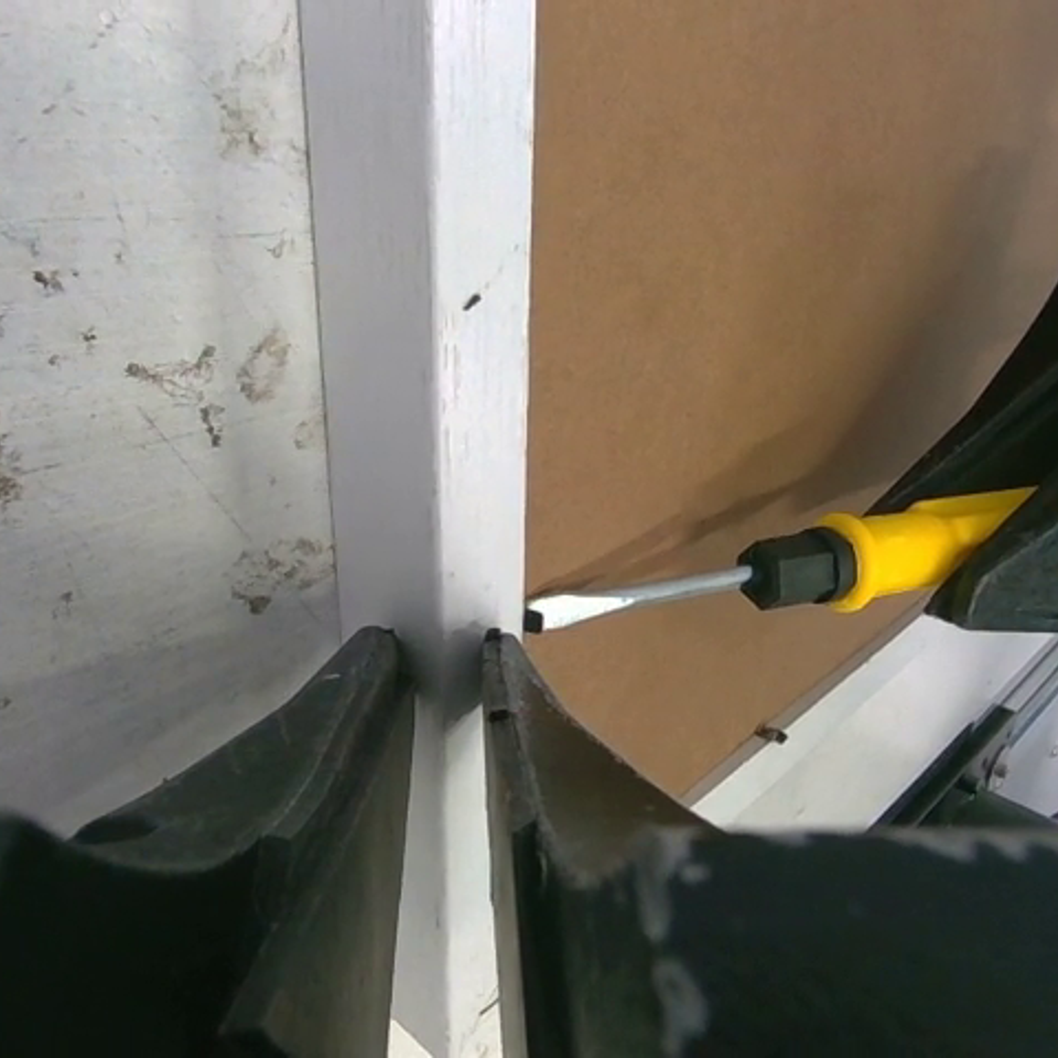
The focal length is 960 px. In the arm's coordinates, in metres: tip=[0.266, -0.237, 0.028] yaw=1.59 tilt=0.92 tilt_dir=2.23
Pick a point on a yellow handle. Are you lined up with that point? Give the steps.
Yellow handle: pixel (909, 545)
Spot straight below the gripper: (440, 649)
Error right in the picture ~ 0.094 m
Error up in the picture ~ 0.000 m
Picture right, in the arm's axes = (cos(yaw), sin(yaw)) = (cos(1.59), sin(1.59)) = (-0.019, 1.000)
Picture up, in the arm's axes = (-sin(yaw), cos(yaw)) = (-1.000, -0.019)
Move = error right * picture right + error up * picture up = 0.094 * (-0.019, 1.000) + 0.000 * (-1.000, -0.019) = (-0.002, 0.094) m
Target = tip + move = (0.266, -0.237) + (-0.002, 0.094) = (0.264, -0.143) m
Length of the move = sqrt((-0.002)**2 + 0.094**2) = 0.094 m
Lined up (within 0.02 m)? 0.094 >= 0.02, so no
